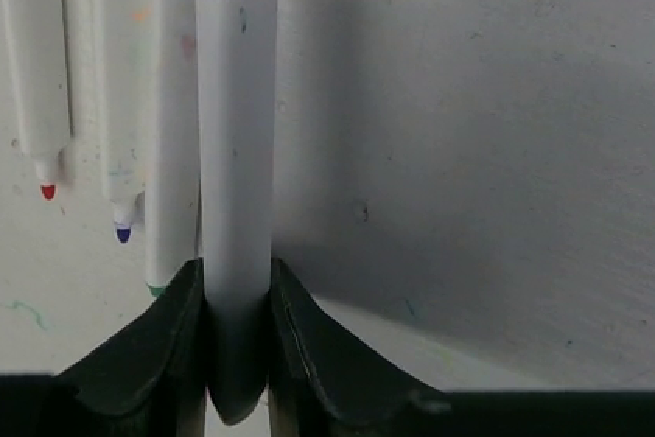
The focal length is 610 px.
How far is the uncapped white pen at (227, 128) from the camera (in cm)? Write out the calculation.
Real size: about 1.2 cm
Edge pixels: (199, 128), (273, 128)
Apparent size = 273 - 199 = 74 px
Distance = focal length * real size / apparent size = 610 * 1.2 / 74 = 9.9 cm
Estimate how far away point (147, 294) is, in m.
0.181
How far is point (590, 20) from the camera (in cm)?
9.0
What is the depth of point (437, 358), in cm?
14.0
